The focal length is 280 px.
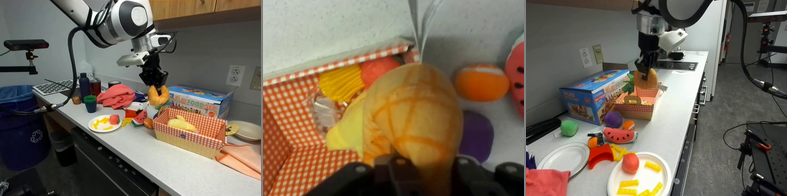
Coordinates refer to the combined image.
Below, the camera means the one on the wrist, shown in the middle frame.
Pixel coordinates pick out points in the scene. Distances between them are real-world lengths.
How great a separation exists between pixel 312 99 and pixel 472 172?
1.038 ft

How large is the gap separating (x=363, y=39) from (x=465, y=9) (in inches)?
4.88

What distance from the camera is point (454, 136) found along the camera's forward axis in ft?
0.50

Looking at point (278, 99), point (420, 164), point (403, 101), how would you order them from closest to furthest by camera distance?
point (420, 164)
point (403, 101)
point (278, 99)

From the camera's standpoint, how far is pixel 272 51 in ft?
1.23

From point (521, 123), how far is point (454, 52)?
0.480 feet

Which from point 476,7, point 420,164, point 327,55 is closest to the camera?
point 420,164

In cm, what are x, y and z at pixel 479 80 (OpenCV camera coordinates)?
(9.6, -1.9, 33.6)

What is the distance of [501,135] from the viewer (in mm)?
429

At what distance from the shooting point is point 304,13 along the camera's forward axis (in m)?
0.35

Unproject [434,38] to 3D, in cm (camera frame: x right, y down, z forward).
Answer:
(4.9, -7.1, 35.8)

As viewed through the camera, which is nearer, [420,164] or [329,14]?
[420,164]

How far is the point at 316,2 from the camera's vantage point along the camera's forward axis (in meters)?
0.34

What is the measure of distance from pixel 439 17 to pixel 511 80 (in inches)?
4.36

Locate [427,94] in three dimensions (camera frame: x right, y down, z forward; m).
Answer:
(0.018, -0.002, 0.160)

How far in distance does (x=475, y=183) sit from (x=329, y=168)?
1.064 ft

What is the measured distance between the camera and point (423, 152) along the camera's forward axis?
0.14 metres

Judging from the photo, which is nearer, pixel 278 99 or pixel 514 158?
pixel 278 99

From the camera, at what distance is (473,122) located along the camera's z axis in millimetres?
371

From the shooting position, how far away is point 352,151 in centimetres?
41.5

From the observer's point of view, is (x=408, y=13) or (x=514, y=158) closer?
(x=408, y=13)

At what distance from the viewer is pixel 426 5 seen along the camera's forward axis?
33.8 centimetres

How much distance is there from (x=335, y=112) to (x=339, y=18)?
4.95 inches
